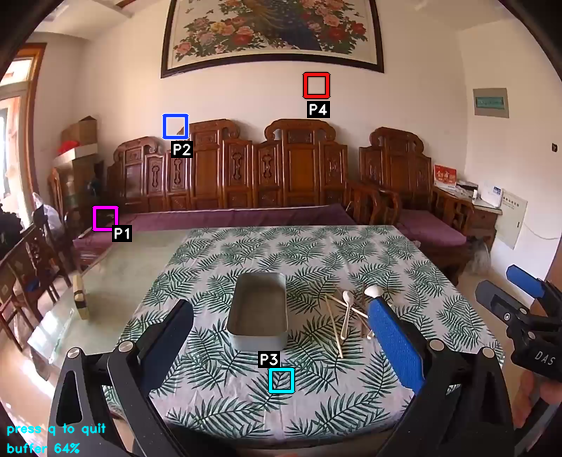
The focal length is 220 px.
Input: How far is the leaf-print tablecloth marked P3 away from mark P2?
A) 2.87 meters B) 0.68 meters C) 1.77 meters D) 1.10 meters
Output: C)
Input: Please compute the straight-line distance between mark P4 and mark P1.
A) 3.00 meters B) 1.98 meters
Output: B)
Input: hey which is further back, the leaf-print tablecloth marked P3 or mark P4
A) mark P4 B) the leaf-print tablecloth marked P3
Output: A)
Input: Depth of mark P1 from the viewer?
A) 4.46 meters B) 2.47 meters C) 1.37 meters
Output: C)
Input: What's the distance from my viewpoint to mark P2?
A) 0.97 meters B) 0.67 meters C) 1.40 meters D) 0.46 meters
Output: C)
